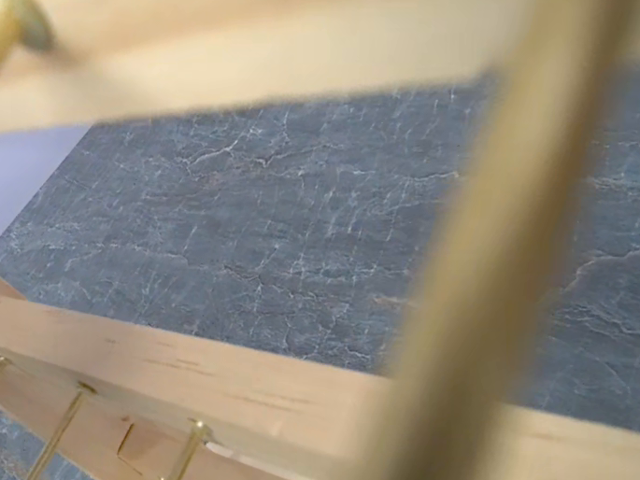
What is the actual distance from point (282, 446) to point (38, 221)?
52.0cm

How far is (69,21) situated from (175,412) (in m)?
0.087

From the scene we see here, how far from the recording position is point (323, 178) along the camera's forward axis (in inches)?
17.18

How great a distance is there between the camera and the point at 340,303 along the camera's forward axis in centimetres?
36.7

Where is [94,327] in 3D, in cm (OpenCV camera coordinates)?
(-5.7, 2.0, 15.0)

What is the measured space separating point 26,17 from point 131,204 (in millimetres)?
465

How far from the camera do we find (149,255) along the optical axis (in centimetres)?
46.3

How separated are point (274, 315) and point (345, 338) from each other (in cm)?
5.2

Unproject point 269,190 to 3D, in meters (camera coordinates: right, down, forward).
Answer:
(-0.038, -0.031, 0.453)

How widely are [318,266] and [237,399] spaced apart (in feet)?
0.885

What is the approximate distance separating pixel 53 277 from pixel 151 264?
0.106 m

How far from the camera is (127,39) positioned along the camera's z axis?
65 millimetres

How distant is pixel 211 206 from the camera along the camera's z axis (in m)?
0.467

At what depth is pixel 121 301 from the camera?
1.457ft

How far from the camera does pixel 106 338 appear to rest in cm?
14.6

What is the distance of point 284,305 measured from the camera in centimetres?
38.2

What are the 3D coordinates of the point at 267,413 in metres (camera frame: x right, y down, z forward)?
(-0.010, 0.031, 0.119)

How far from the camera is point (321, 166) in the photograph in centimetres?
44.5
